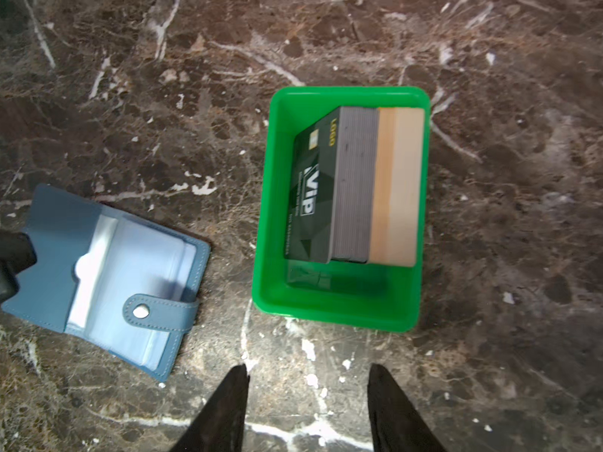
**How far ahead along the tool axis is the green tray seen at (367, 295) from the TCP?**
8.0 cm along the approach axis.

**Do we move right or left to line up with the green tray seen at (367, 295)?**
The answer is right.

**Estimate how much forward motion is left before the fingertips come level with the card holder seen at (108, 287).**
10.6 cm more.

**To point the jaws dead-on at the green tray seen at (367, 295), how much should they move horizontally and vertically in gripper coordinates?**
The sideways and vertical offset from the gripper's axis to the green tray seen at (367, 295) is 4.5 cm to the right and 2.9 cm down.

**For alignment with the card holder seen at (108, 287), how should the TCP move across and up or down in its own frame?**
It's 15.9 cm to the left and 4.2 cm down.

